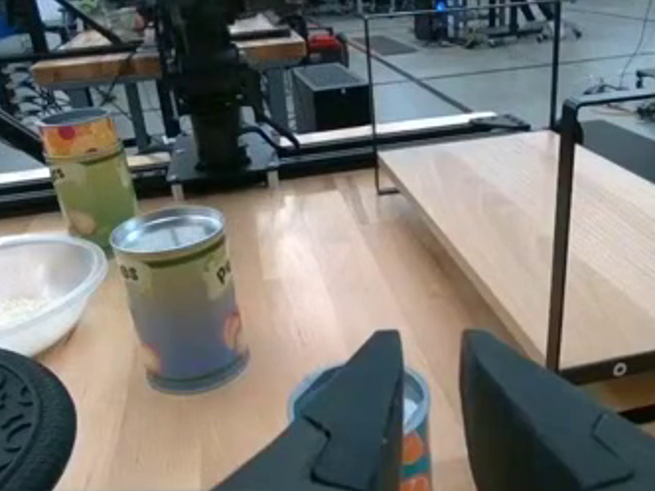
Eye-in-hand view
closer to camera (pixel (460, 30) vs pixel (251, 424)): Pixel (251, 424)
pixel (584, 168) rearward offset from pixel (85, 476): 8.9 inches
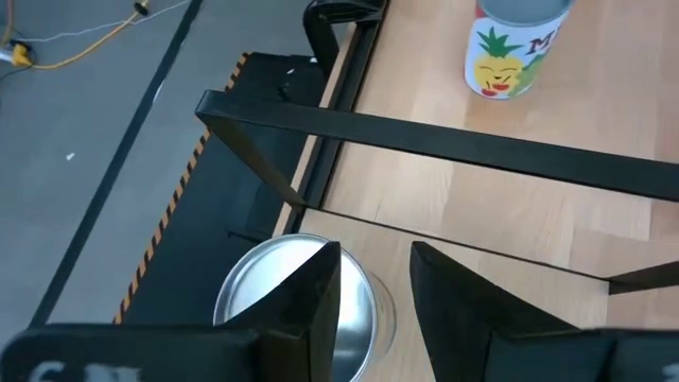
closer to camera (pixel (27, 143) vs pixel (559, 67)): Pixel (559, 67)
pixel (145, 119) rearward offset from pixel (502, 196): 48.0 inches
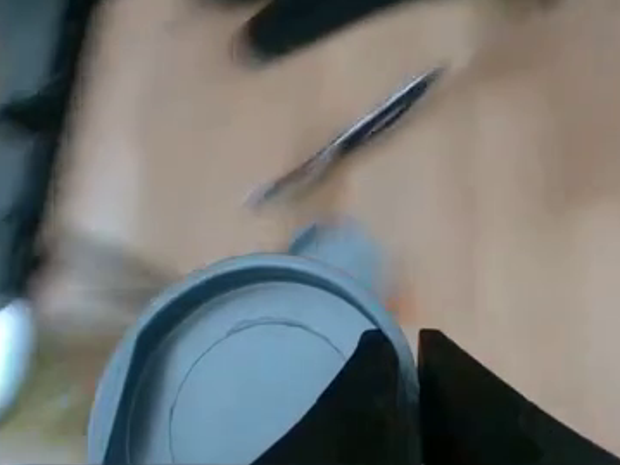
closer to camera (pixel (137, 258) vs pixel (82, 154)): Pixel (137, 258)
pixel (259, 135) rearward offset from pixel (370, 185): 2.4 inches
